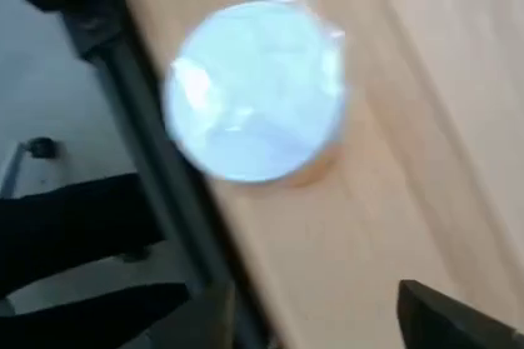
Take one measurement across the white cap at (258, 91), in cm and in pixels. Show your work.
Real span ≈ 4.4 cm
Endpoints: (164, 91), (344, 91)
Span in pixels = 344 − 164 = 180 px
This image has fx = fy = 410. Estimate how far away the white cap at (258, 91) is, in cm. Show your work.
Distance from the camera = focal length × real span / span in pixels = 410 × 4.4 / 180 = 10.0 cm
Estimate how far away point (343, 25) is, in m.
0.157
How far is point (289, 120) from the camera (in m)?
0.093
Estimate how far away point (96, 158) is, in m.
0.902
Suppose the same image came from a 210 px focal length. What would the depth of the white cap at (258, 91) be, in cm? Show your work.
Distance from the camera = focal length × real span / span in pixels = 210 × 4.4 / 180 = 5.1 cm
